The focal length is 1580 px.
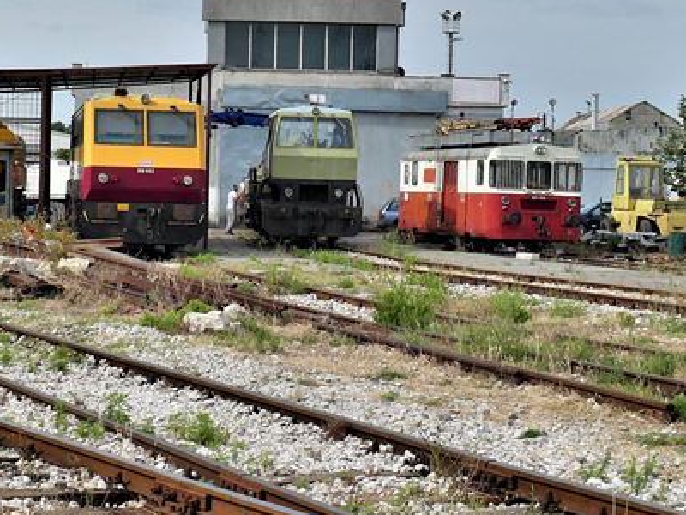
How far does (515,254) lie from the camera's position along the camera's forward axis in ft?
110

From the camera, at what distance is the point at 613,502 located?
7430 millimetres

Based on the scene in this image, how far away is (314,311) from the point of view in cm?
1669

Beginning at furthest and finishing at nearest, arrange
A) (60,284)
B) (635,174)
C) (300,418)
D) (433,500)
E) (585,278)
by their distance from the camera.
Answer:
(635,174) > (585,278) > (60,284) > (300,418) > (433,500)

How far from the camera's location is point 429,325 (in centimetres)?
1623

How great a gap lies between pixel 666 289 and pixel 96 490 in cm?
1572

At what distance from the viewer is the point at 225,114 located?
4458 centimetres

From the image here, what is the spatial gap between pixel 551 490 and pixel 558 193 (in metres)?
25.9

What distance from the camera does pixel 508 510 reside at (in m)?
7.75

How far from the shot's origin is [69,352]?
1344cm

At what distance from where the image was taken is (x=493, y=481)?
826cm

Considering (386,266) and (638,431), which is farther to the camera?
(386,266)

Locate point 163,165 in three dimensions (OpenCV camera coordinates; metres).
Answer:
(-3.13, -1.60, 27.29)

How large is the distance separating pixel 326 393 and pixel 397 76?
143ft

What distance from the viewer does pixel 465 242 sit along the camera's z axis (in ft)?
118

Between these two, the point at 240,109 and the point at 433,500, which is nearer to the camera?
the point at 433,500

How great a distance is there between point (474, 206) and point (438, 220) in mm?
2358

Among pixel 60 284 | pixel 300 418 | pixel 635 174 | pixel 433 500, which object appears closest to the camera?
pixel 433 500

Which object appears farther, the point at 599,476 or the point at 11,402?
the point at 11,402

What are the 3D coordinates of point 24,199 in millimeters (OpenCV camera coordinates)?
(-7197, -1295, 35244)

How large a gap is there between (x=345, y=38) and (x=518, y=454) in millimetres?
47612

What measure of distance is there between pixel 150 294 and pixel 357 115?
34.2m

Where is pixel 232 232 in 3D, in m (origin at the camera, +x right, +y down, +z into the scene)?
(-2.87, -0.65, 40.66)
